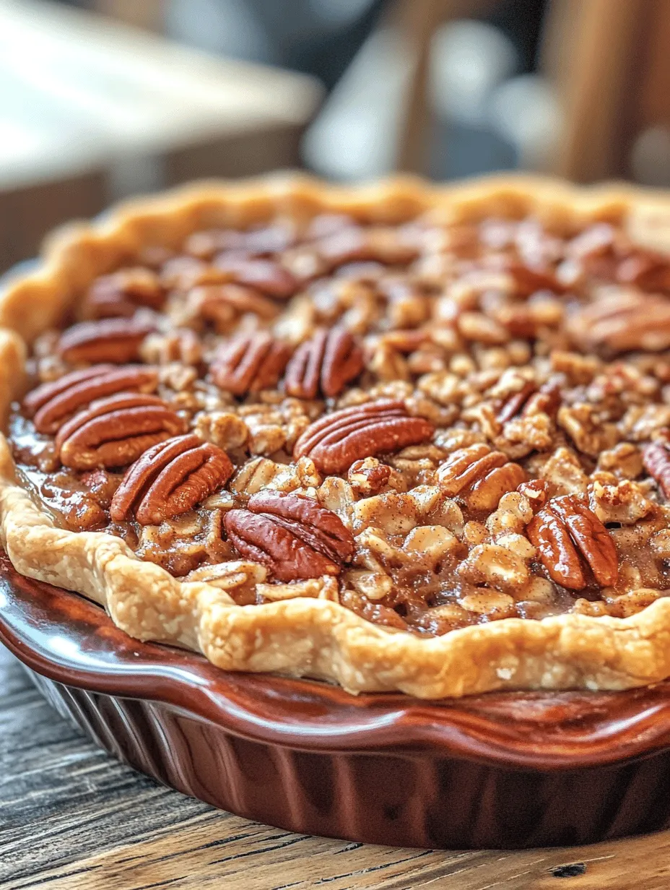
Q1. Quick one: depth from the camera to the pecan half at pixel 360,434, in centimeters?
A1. ~34.0 cm.

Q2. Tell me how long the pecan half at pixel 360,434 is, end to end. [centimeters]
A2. ~3.4 cm.

